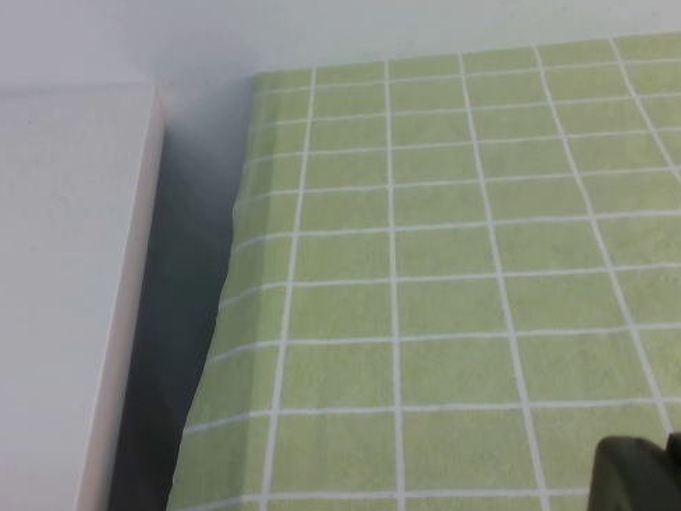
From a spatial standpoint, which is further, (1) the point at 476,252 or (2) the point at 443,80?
(2) the point at 443,80

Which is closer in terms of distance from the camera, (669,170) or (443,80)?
(669,170)

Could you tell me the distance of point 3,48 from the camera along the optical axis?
0.573 m

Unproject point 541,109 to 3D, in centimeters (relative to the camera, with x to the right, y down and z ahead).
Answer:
(12.3, -9.0, 52.4)

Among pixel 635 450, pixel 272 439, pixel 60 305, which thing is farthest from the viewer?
pixel 60 305

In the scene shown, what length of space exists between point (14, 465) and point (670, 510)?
29.4 cm

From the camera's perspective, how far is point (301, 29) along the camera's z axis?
574mm

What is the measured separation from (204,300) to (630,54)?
0.385 m

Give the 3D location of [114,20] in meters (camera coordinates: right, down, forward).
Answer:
(-0.149, -0.156, 0.563)

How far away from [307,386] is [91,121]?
0.295 m

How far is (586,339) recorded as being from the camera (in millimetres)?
361

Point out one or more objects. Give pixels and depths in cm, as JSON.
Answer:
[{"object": "white flat-sided panel", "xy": [10, 344], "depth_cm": 38.5}]

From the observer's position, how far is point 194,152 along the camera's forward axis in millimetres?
630

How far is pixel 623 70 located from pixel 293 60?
218 millimetres

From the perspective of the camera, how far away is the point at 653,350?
35.3 centimetres

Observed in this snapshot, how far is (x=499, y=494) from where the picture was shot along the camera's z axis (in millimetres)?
299

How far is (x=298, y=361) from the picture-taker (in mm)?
362

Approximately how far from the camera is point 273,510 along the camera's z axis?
0.300 m
